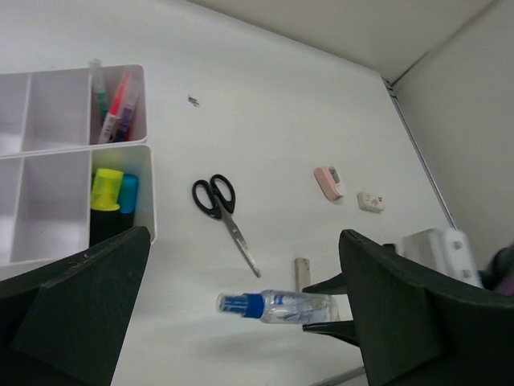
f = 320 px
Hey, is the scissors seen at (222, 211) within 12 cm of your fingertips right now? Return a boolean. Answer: False
